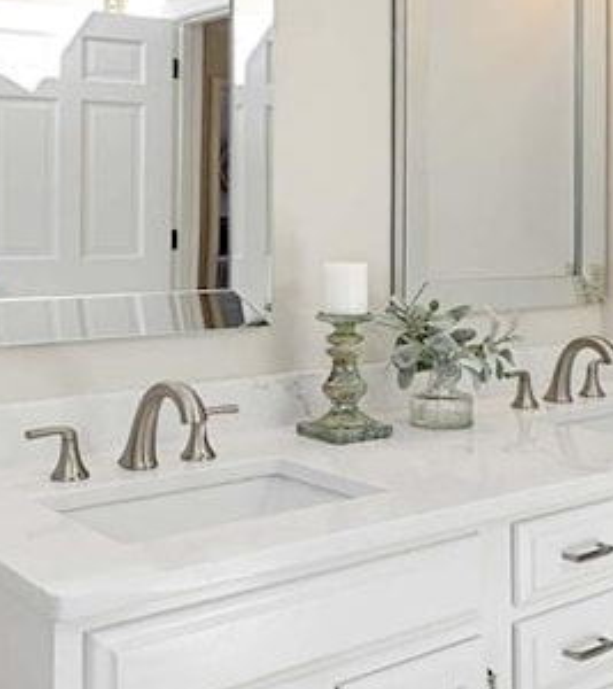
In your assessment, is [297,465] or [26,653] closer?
[26,653]

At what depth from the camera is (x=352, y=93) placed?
215 centimetres

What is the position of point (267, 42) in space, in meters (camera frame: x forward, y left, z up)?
(1.98, 0.07, 0.56)

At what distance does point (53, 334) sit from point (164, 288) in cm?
22

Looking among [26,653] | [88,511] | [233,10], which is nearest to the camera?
[26,653]

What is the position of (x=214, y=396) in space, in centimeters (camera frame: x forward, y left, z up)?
(198, 17, -9)

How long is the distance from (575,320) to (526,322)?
0.17 metres

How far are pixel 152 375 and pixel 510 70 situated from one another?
110 cm

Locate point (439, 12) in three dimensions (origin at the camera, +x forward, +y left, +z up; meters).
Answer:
(2.27, -0.28, 0.70)

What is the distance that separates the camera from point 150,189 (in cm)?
185

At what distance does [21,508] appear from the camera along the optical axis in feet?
4.88

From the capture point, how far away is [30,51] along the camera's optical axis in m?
1.69

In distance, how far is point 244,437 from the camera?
77.7 inches

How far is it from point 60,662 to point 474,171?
151 cm

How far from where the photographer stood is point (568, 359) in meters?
2.31

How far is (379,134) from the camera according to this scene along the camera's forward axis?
2.20 m

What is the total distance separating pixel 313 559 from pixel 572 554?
54cm

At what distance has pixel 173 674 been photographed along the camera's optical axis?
128cm

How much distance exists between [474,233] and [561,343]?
0.40 m

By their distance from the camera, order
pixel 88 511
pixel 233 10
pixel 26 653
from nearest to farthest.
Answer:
pixel 26 653, pixel 88 511, pixel 233 10

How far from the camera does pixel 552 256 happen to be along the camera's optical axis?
2.53m

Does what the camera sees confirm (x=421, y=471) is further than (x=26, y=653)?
Yes
